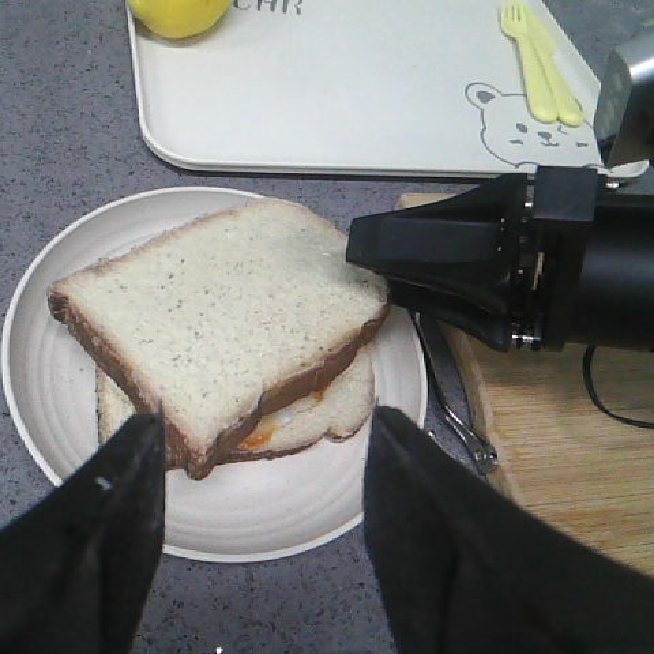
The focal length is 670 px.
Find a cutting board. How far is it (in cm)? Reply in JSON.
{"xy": [613, 484], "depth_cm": 32.8}
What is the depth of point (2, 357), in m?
0.28
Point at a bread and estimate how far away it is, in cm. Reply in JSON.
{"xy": [236, 314], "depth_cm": 30.8}
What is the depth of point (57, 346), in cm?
31.8
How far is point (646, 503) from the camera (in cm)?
32.6
